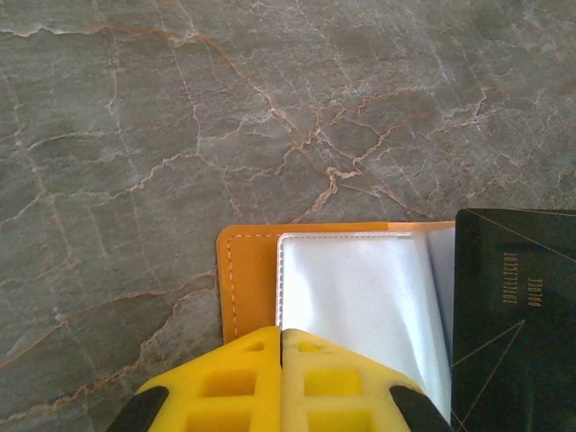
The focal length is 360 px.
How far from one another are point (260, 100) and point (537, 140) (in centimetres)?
15.0

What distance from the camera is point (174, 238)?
97 mm

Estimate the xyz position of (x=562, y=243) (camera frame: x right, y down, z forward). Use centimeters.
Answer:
(7.3, 0.7, 9.2)

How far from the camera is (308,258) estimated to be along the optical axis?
10.8 centimetres

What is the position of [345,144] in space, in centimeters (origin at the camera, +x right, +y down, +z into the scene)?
(2.2, -2.6, 12.9)

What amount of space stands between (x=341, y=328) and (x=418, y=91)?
108mm

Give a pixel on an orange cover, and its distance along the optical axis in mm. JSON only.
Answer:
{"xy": [247, 281], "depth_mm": 100}

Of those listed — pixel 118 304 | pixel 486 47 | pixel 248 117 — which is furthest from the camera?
pixel 486 47

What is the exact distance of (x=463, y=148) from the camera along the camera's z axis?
0.154 metres

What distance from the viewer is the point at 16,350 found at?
7.7 cm

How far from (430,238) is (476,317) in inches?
1.29

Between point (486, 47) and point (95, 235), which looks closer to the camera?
point (95, 235)

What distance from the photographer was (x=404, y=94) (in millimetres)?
149

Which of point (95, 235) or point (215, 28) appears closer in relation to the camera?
point (95, 235)

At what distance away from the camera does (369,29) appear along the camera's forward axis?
5.94 inches

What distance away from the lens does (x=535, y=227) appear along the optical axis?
95 mm

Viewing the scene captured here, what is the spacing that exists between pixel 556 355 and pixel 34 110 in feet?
0.496

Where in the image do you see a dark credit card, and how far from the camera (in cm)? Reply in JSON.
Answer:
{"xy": [513, 315], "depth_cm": 9.8}

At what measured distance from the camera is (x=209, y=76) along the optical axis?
0.114m
